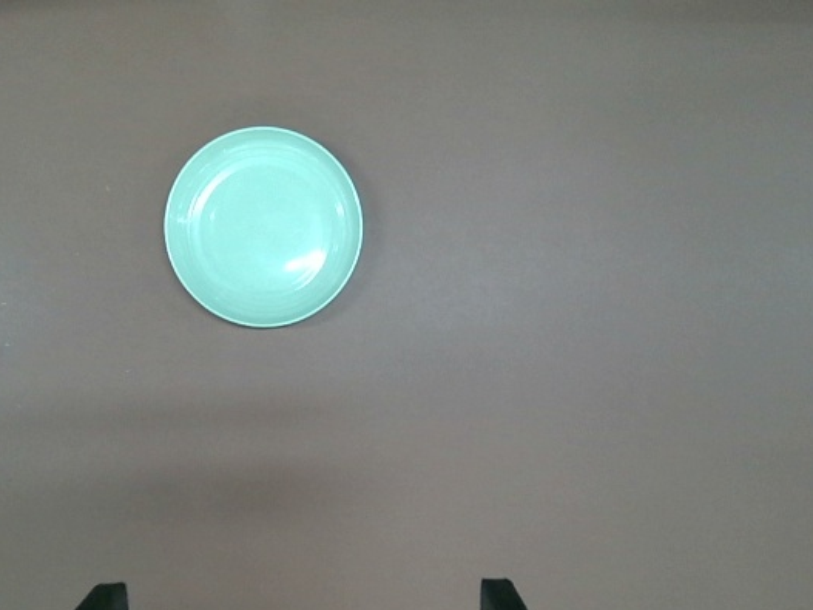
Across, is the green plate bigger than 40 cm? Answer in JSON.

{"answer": false}

